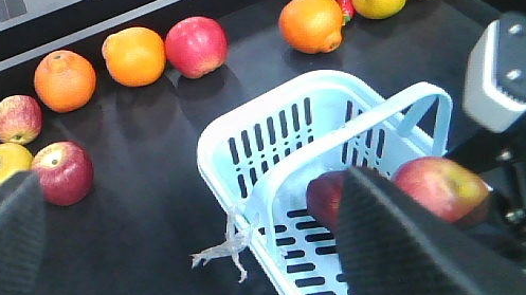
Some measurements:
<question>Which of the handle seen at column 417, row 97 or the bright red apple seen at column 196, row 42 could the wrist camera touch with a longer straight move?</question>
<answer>the bright red apple</answer>
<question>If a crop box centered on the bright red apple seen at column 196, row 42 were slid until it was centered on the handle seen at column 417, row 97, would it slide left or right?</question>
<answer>right</answer>
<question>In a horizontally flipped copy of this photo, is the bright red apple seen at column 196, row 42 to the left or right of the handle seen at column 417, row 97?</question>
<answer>right</answer>
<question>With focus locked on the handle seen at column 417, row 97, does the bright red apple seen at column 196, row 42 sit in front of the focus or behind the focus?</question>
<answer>behind the focus</answer>
